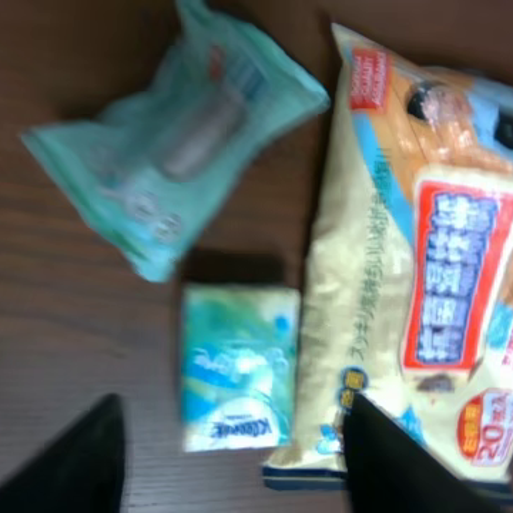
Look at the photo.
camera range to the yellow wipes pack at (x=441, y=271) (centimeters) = 20.8
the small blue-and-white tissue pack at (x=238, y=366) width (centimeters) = 5.0
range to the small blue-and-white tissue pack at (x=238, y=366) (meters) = 0.202
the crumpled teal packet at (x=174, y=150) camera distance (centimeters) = 18.5
